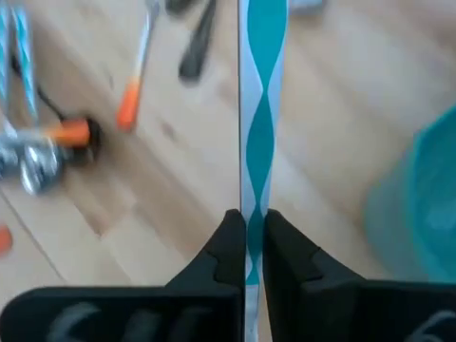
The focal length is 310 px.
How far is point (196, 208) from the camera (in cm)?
24.3
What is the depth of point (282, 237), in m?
0.082
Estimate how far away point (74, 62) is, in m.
0.283
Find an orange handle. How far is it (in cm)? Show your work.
Position in the image: (127, 109)
Opposite edges: (123, 129), (135, 78)
Apparent size = √((135 − 123)² + (129 − 78)²) = 52 px
Physical size ≈ 4.8 cm
Distance = focal length × physical size ÷ apparent size = 310 × 4.8 ÷ 52 = 28.6 cm
